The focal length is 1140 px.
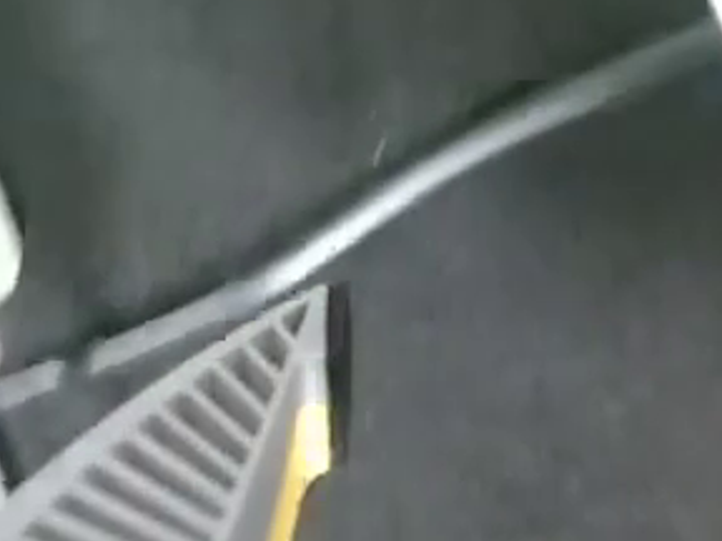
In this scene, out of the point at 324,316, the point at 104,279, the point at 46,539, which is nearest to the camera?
the point at 46,539

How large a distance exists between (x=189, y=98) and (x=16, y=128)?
2.3cm

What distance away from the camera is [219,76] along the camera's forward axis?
0.135 meters

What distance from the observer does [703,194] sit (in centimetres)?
12.9

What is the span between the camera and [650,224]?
132 mm

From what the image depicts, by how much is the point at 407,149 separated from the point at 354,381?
0.032 metres

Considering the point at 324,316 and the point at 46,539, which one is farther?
the point at 324,316

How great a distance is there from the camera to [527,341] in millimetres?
140

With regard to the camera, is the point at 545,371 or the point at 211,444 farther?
the point at 545,371

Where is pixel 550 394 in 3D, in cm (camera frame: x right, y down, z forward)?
(2.3, 1.5, 14.2)

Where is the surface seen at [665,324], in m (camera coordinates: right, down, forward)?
(0.036, 0.006, 0.136)

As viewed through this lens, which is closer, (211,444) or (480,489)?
(211,444)

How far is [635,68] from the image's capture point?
12.5 centimetres

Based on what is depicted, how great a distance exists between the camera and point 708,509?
14.4cm

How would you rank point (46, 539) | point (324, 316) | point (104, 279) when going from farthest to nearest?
point (104, 279), point (324, 316), point (46, 539)

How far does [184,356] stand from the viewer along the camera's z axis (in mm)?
151

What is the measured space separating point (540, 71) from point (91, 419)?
0.252 feet

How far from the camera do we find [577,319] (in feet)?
0.452

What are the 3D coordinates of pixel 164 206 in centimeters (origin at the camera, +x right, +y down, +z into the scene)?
(-2.5, -0.8, 14.3)

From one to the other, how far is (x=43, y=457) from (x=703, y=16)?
0.342ft

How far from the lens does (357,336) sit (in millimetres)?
145
